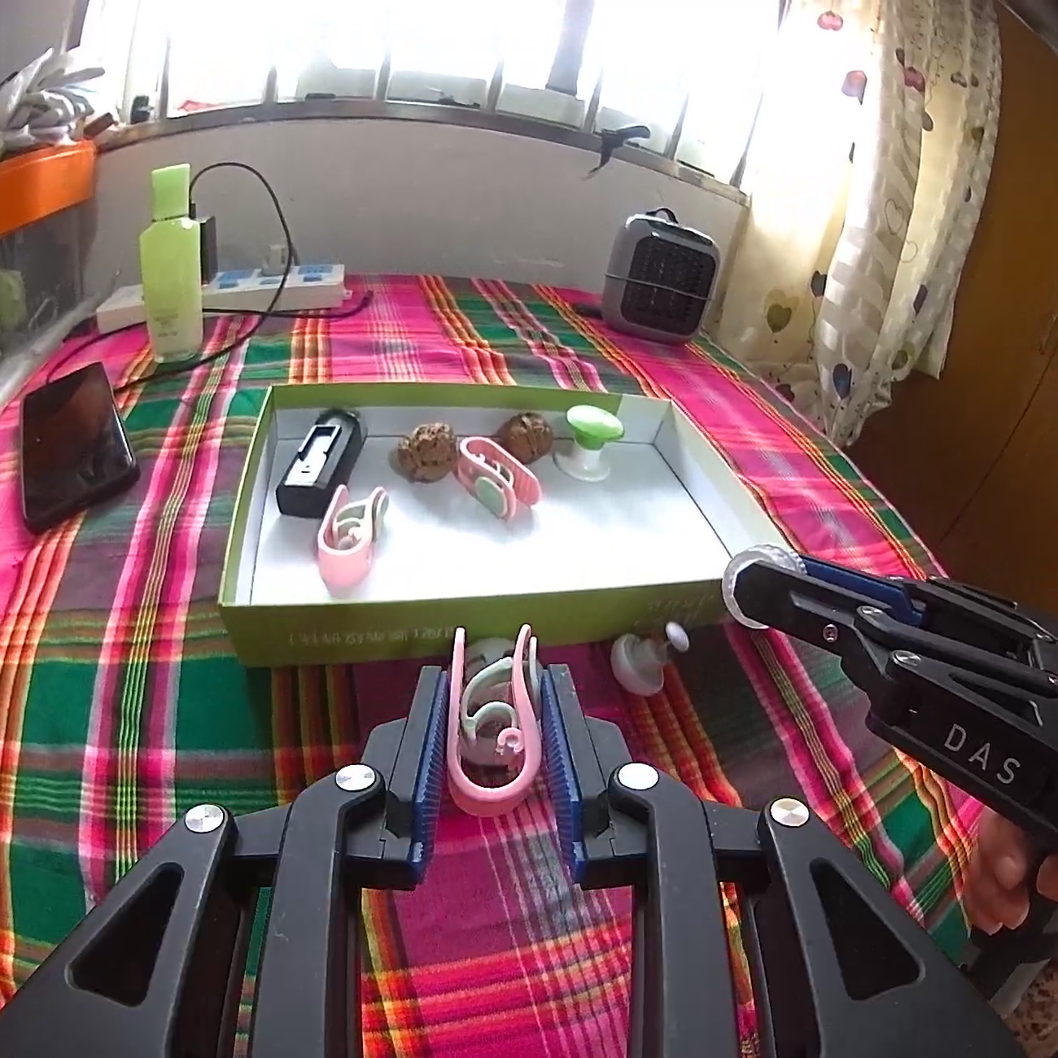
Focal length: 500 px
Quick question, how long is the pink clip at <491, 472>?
4.6 centimetres
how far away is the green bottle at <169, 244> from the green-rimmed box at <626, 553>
36.6 centimetres
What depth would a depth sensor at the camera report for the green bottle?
24.9 centimetres
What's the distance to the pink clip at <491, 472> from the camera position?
23.6 centimetres
